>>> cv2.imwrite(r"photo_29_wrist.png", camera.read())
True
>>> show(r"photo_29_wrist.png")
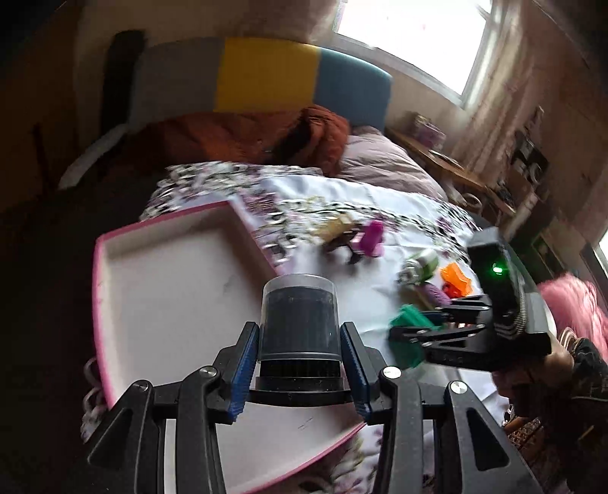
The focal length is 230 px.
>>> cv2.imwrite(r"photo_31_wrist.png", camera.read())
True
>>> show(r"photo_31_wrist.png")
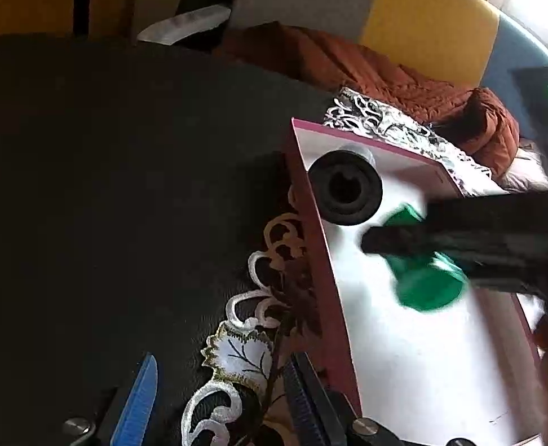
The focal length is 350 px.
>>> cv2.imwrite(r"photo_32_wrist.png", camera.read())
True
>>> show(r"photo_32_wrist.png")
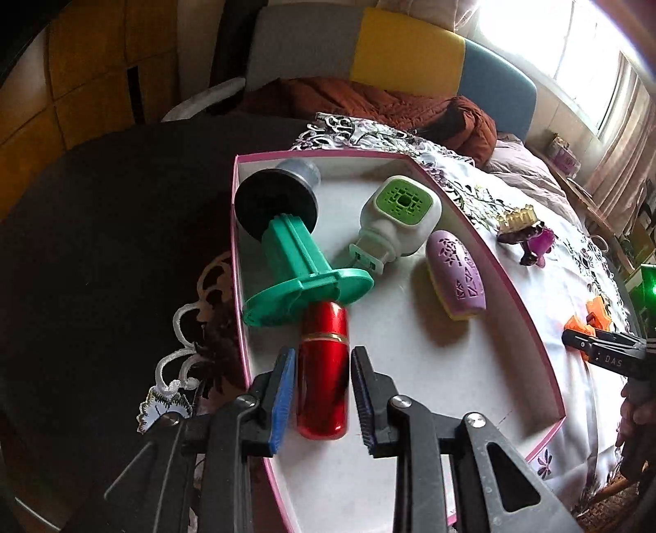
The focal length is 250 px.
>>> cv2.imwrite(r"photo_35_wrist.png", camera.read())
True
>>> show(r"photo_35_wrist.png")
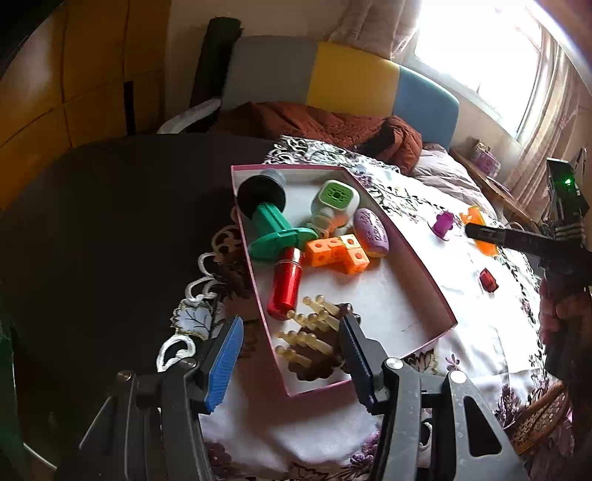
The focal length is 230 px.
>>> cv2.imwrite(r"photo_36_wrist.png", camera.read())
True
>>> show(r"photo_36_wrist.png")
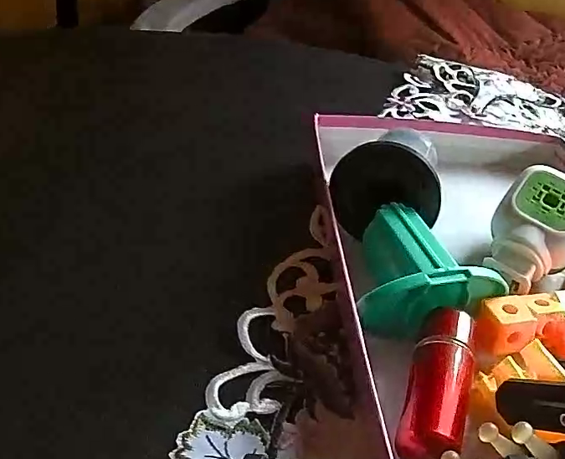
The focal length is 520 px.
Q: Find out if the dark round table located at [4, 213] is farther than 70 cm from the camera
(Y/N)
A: N
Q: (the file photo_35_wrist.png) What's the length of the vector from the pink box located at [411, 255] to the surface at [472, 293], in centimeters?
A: 15.5 cm
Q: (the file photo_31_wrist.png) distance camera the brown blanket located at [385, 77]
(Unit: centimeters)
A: 77.2 cm
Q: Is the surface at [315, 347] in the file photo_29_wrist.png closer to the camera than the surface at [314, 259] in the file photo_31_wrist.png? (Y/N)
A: Y
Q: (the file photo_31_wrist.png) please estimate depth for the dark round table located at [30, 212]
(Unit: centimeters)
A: 19.9 cm
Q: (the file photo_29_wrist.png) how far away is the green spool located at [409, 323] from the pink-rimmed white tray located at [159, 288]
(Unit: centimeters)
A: 27.5 cm
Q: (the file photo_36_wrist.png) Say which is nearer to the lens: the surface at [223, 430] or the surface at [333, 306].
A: The surface at [223, 430]
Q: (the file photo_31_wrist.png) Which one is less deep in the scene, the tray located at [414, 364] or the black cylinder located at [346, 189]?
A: The tray
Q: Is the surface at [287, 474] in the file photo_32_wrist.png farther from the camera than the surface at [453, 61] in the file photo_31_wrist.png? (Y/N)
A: N
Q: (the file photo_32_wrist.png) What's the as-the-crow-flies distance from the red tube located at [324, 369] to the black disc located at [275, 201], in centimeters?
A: 10.6 cm
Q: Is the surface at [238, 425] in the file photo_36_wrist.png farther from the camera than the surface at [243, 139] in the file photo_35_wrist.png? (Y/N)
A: N
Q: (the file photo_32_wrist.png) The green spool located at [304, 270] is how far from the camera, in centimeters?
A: 12.9 cm
